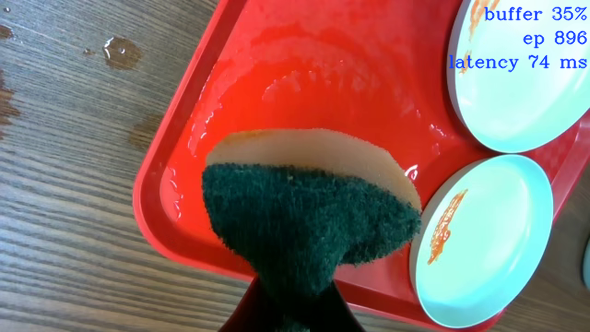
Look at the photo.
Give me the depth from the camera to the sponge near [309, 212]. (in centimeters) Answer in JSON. {"value_cm": 6.8}
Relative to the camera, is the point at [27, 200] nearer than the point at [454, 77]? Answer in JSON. {"value": true}
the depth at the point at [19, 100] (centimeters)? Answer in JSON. {"value_cm": 16.0}
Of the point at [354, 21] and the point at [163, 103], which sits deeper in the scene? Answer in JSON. {"value": "point at [354, 21]"}
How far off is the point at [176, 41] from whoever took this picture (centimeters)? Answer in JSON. {"value_cm": 18.0}
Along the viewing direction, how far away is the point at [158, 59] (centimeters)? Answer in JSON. {"value_cm": 17.8}
